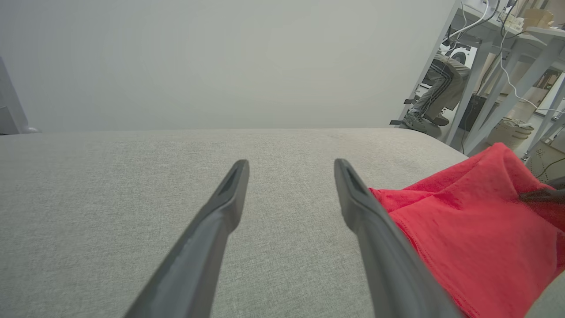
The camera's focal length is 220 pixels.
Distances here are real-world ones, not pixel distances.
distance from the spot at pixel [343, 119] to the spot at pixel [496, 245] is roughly sixty-one centimetres
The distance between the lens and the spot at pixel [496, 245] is twenty-three centimetres.
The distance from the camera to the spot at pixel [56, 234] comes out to eighteen centimetres.
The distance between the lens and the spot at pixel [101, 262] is seventeen centimetres.
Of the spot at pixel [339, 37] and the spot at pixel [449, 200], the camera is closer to the spot at pixel [449, 200].
